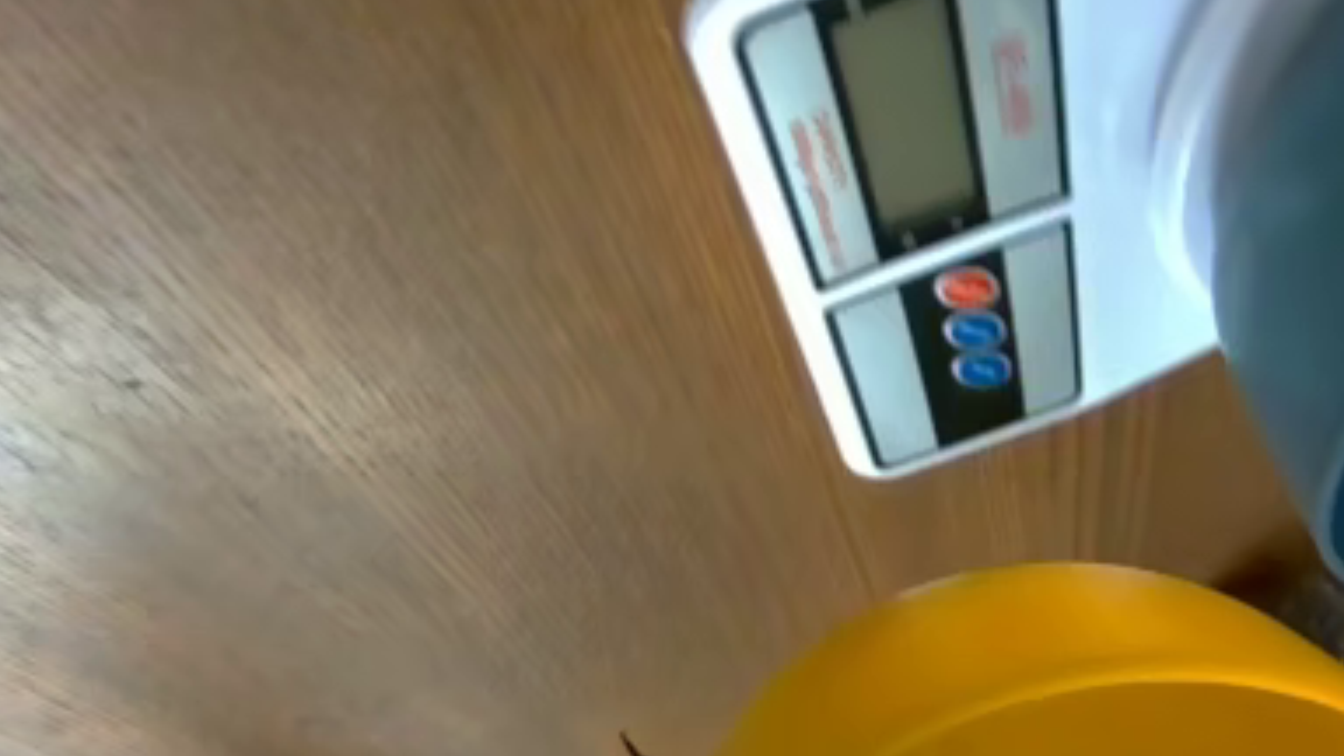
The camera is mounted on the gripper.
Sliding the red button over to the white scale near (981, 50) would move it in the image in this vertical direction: up.
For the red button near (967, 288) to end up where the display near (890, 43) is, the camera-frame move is 25 millimeters left, 37 millimeters up and 53 millimeters back.
